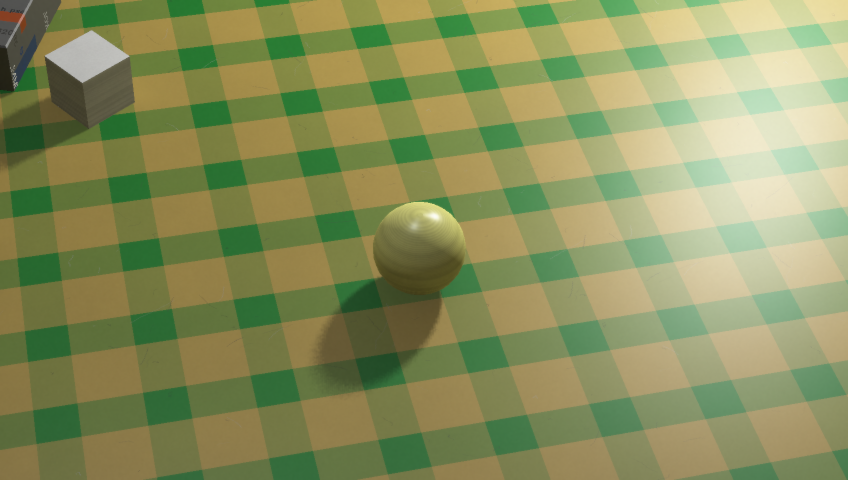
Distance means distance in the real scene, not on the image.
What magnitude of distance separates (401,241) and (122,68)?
182mm

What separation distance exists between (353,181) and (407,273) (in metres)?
0.089

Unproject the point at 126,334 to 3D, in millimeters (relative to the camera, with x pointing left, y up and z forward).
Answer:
(125, -40, 723)

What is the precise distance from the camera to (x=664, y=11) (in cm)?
89.5

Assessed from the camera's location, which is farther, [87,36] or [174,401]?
[87,36]

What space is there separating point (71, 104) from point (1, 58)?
0.134ft

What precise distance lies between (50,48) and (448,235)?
0.257 meters

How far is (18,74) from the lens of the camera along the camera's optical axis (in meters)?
0.835

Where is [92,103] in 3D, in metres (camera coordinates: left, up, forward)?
(0.156, 0.064, 0.808)

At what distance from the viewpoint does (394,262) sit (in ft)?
2.362

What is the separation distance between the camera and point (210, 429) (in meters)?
0.688

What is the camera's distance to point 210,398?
699 millimetres

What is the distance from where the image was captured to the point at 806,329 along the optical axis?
736 mm

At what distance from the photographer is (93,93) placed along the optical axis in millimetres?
805

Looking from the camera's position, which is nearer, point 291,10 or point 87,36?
point 87,36

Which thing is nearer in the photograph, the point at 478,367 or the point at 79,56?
the point at 478,367

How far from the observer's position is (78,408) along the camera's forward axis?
0.693 meters
